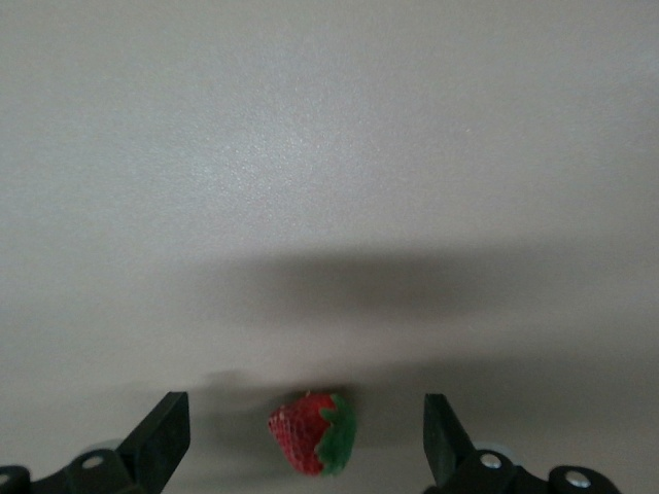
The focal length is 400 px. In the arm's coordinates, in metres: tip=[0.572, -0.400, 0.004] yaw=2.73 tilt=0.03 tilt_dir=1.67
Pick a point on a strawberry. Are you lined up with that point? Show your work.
Strawberry: at (313, 432)
Where the gripper would land: (307, 402)
Offset right in the image ≈ 0.002 m
Offset up in the image ≈ -0.008 m
Image right, in the arm's axes = (cos(yaw), sin(yaw)) = (cos(2.73), sin(2.73)) = (-0.916, 0.400)
Image up, in the arm's axes = (-sin(yaw), cos(yaw)) = (-0.400, -0.916)
Move = offset right * image right + offset up * image up = 0.002 * (-0.916, 0.400) + (-0.008) * (-0.400, -0.916) = (0.001, 0.008) m
Goal = tip + move = (0.572, -0.400) + (0.001, 0.008) = (0.573, -0.392) m
Length of the move = sqrt(0.001^2 + 0.008^2) = 0.008 m
Lined up (within 0.02 m)? 0.008 < 0.02, so yes
